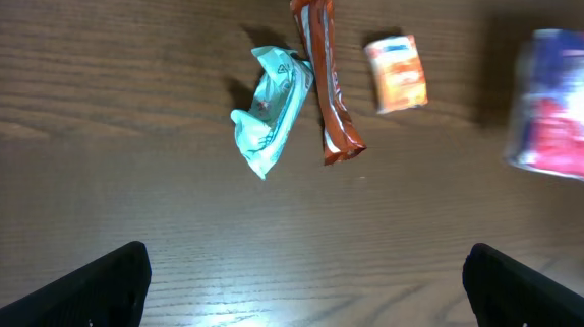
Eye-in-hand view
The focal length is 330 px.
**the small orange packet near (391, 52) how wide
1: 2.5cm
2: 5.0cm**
2

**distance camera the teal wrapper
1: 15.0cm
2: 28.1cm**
2

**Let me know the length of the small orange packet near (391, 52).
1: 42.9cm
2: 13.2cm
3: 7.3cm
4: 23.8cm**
3

